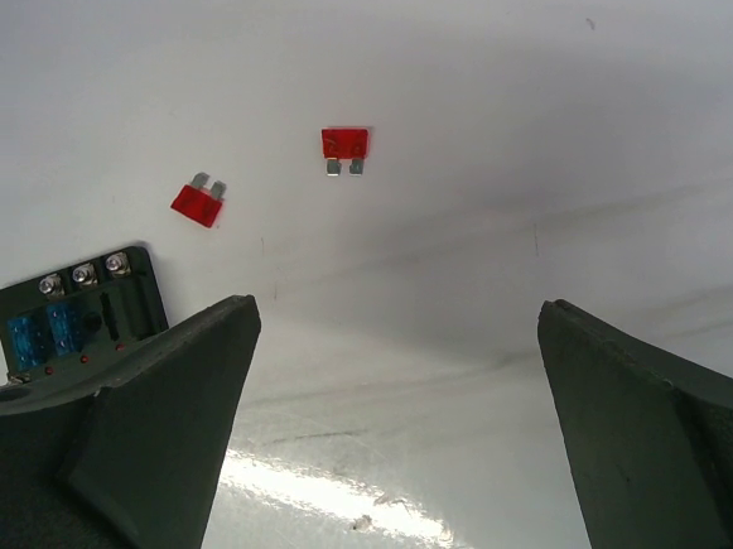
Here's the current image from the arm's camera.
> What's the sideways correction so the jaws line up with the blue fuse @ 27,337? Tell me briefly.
Roughly 0.14 metres to the left for the blue fuse @ 27,337.
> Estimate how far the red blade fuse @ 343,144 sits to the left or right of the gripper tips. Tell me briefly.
For the red blade fuse @ 343,144: 0.02 metres to the left.
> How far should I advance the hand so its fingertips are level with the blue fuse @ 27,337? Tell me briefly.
0.01 metres in the pointing direction.
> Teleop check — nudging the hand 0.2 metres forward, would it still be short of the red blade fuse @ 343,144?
no
